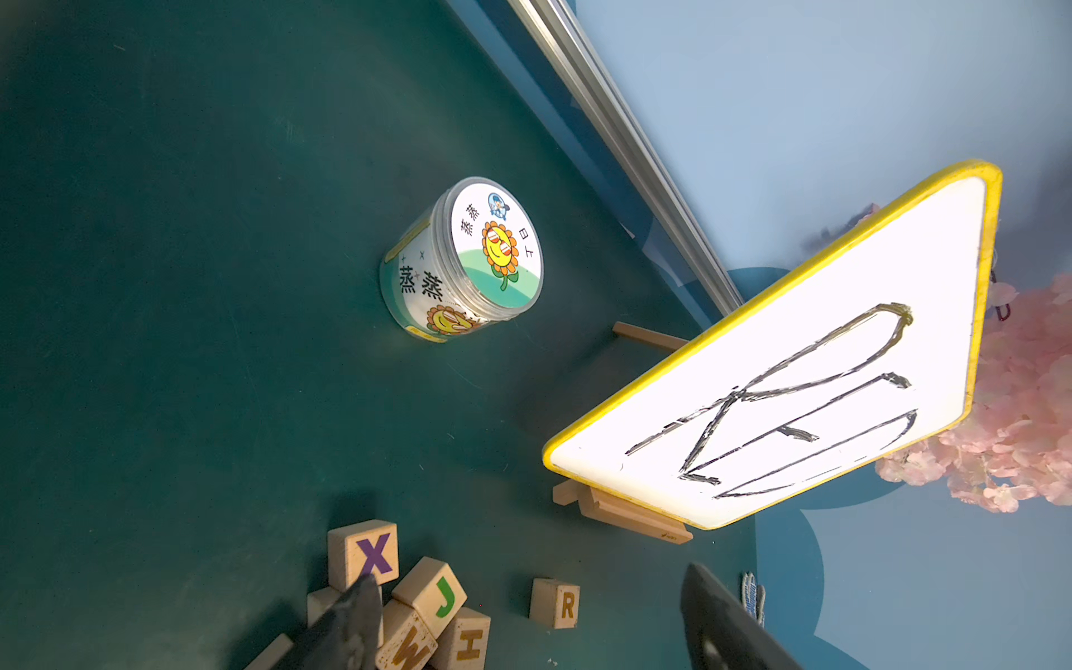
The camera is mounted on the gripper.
### In a horizontally flipped, selfie-style version of this photo, is the whiteboard at pixel [832, 373] on the right or left?
left

### Would the NumPy slice img[:, img.shape[1] // 2:] include the part of the whiteboard at pixel [832, 373]?
yes

